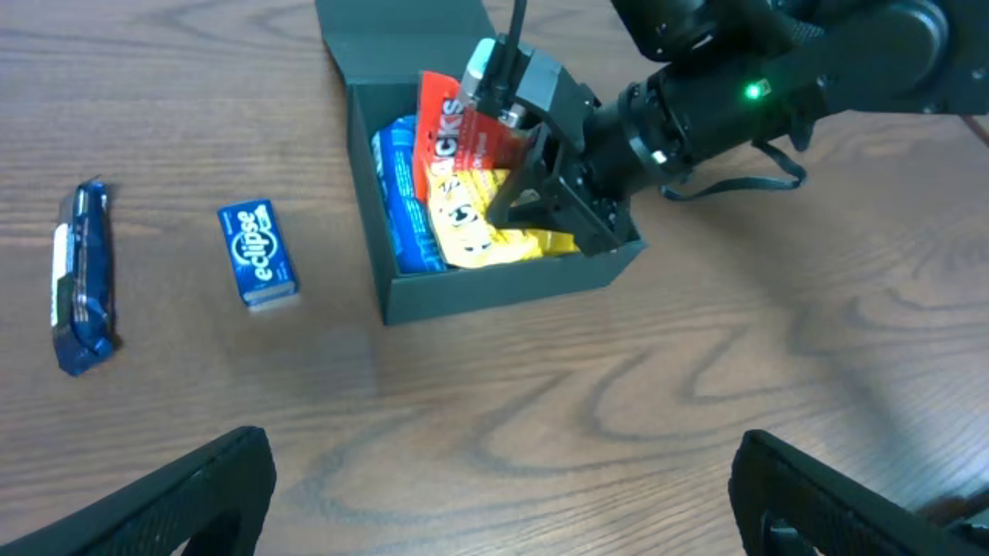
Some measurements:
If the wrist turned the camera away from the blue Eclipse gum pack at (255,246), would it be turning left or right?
right
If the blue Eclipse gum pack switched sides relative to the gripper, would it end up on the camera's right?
yes
